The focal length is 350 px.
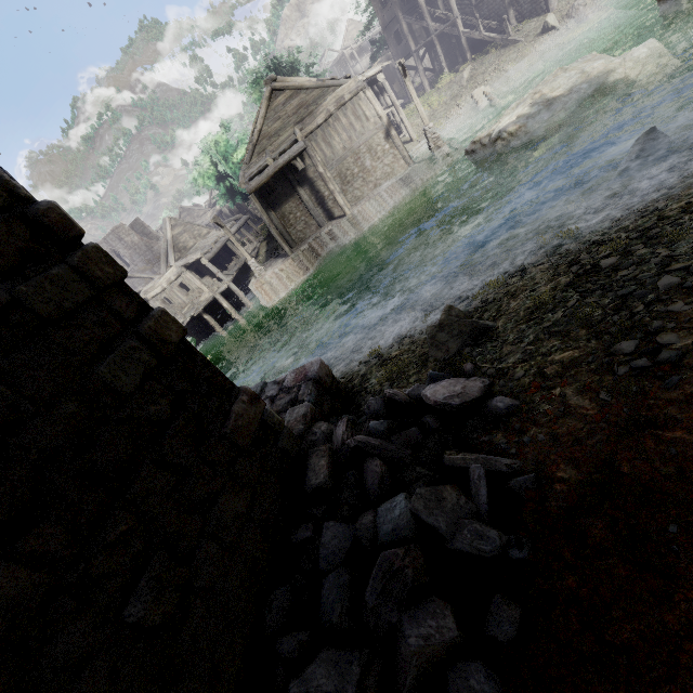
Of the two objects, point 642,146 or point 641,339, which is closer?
point 641,339

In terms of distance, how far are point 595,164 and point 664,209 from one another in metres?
5.81

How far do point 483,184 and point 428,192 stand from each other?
4726 mm

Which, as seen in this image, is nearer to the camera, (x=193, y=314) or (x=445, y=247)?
(x=445, y=247)

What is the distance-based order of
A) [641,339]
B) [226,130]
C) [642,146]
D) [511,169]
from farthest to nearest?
[226,130] → [511,169] → [642,146] → [641,339]

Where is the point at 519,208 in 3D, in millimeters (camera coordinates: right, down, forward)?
(5331, -4261, 10695)

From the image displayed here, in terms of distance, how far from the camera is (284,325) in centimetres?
1852

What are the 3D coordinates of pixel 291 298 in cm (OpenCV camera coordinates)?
(-341, -300, 2158)

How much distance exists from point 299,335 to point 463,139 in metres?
16.8

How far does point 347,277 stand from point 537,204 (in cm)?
927

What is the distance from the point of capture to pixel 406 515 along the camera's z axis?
304 cm

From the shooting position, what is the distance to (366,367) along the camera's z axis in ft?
27.3

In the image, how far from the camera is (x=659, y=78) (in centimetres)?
1176

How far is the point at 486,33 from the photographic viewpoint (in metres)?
26.2

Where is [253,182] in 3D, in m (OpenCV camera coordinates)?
(-5.69, -10.09, 21.31)

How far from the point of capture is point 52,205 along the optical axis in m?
3.03

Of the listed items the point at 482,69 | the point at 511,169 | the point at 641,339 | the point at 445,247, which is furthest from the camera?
the point at 482,69

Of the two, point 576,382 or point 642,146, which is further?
point 642,146

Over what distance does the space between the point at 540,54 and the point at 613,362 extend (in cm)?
2830

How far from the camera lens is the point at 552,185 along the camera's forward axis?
11.0 metres

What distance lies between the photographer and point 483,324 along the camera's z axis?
612cm

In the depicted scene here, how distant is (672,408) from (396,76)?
188ft

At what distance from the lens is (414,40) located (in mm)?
30234
